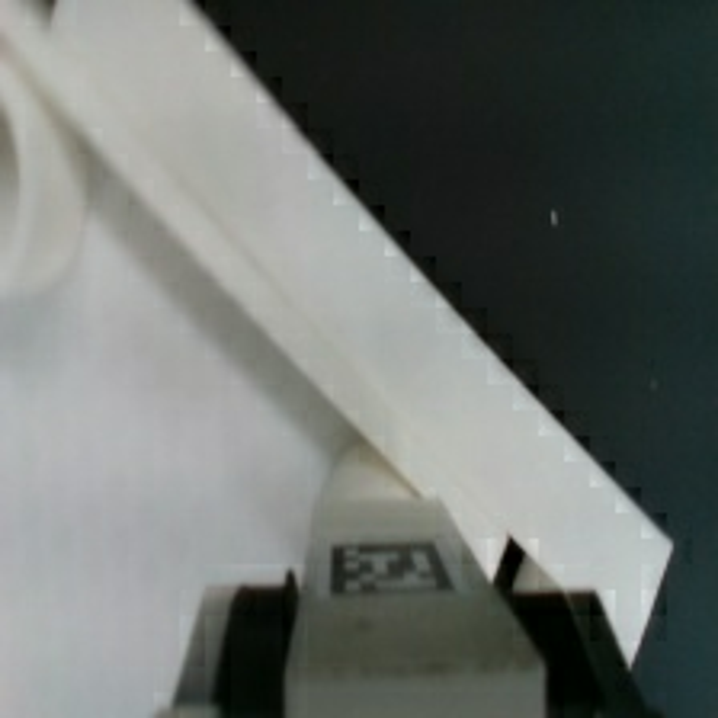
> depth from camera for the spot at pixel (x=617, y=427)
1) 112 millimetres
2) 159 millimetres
2)
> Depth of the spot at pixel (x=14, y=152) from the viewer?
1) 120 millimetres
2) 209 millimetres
1)
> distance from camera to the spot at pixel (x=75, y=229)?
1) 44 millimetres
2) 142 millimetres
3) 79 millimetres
2)
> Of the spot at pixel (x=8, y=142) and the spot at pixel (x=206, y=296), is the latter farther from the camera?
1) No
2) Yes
2)
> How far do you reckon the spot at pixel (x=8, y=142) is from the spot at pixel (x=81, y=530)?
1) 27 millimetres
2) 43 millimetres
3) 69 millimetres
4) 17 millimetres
3)
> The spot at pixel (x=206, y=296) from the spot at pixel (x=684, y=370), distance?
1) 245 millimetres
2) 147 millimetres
2)
